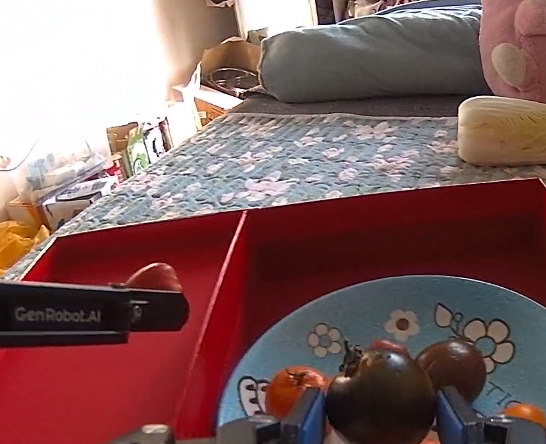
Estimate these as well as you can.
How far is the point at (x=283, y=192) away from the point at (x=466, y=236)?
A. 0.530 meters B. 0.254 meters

B.

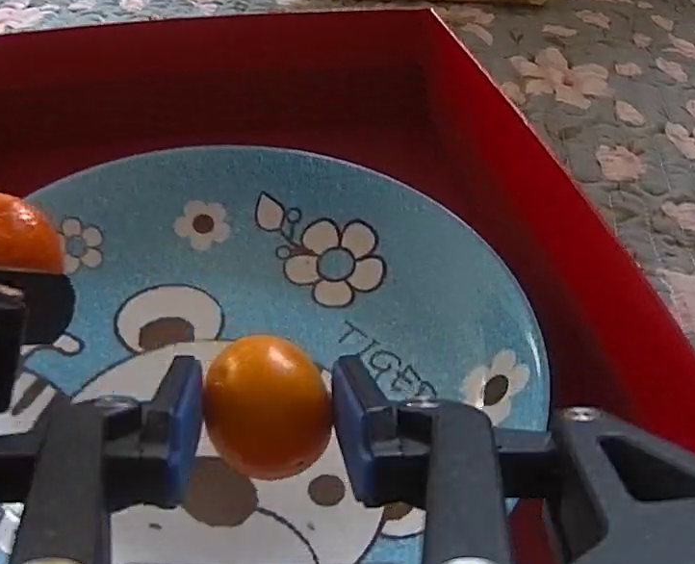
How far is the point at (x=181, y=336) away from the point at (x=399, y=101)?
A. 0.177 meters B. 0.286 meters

A.

